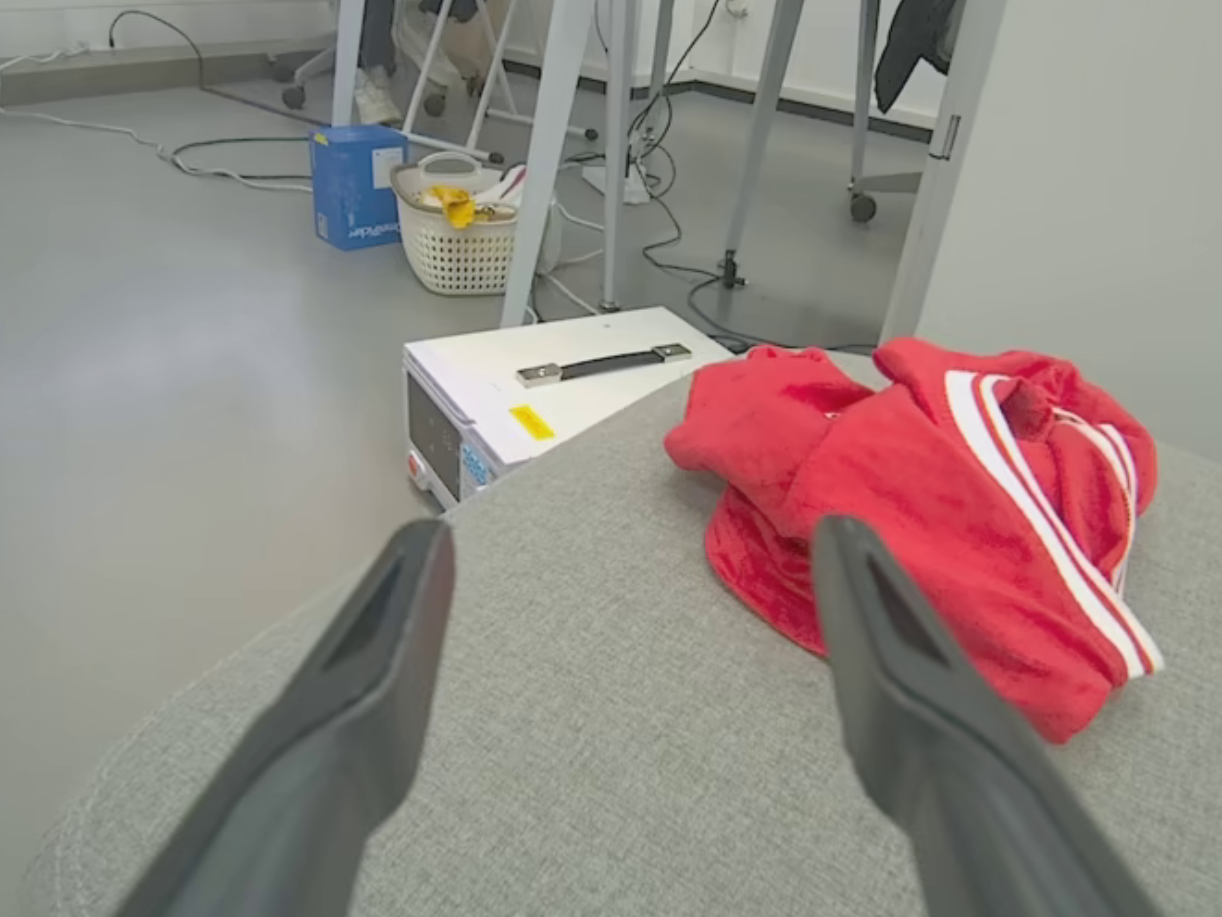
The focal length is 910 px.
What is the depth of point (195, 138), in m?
2.048
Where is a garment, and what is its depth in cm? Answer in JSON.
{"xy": [989, 462], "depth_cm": 28.0}
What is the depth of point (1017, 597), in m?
0.248
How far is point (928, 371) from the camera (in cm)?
31.7
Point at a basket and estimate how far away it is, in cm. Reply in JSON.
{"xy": [461, 258], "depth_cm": 129.9}
